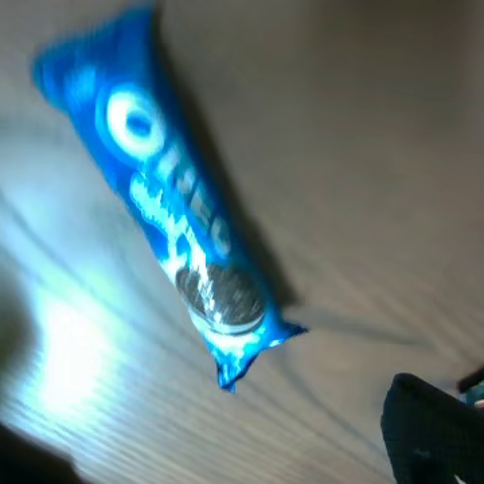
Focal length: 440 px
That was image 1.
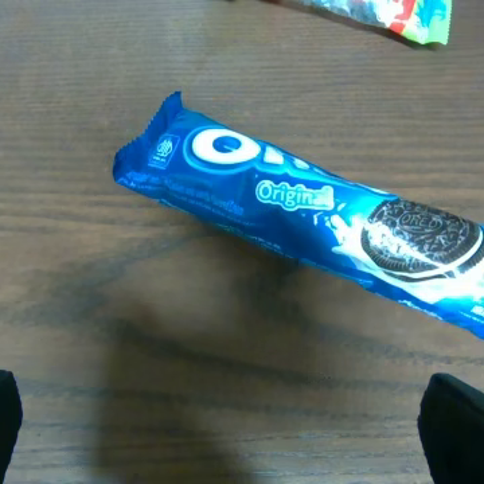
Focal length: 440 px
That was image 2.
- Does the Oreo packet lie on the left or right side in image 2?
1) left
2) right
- 2)
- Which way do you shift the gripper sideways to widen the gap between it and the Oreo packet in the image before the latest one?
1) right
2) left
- 1)
